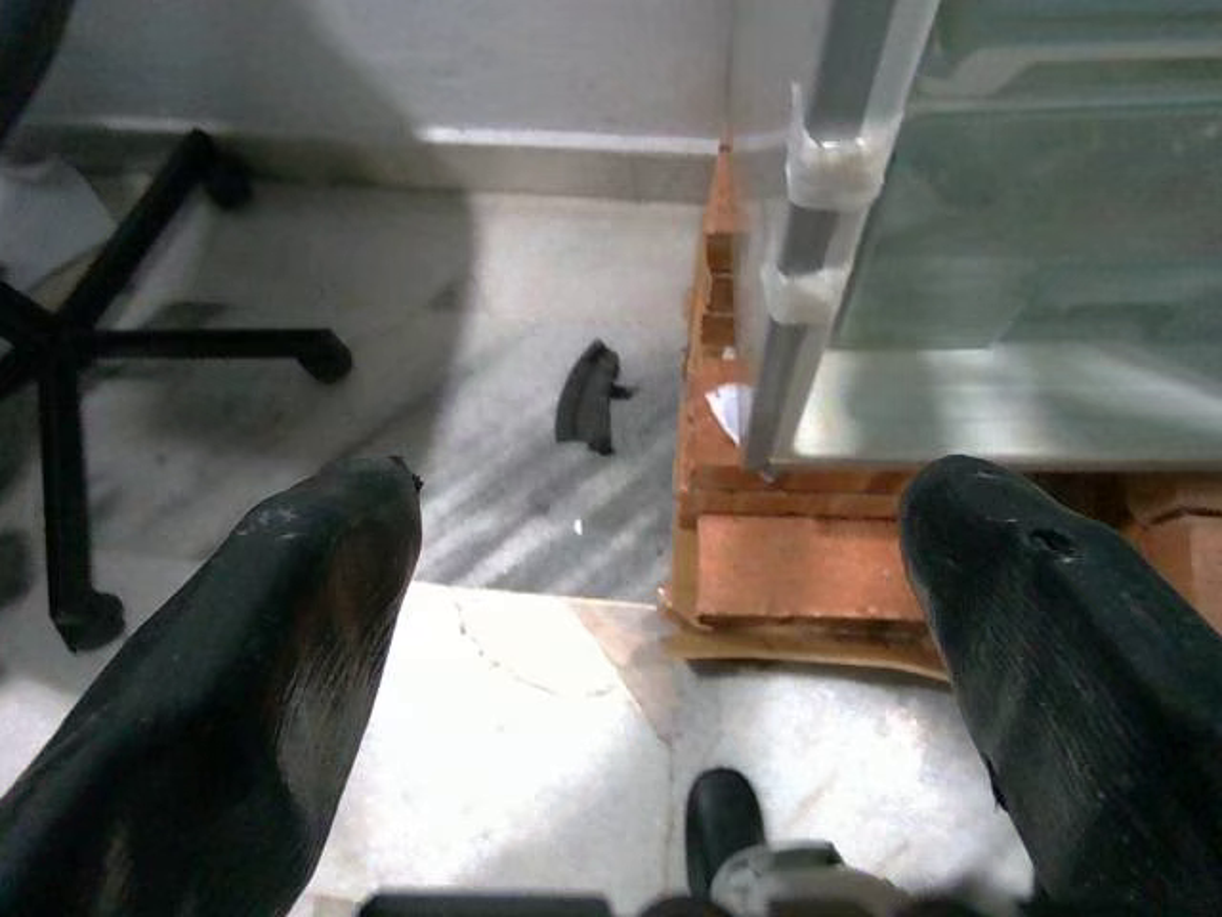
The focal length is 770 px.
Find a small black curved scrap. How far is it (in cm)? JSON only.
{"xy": [589, 396], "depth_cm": 83.2}
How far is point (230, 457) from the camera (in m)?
0.85
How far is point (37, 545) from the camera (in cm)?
82.6
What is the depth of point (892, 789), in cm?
66.1
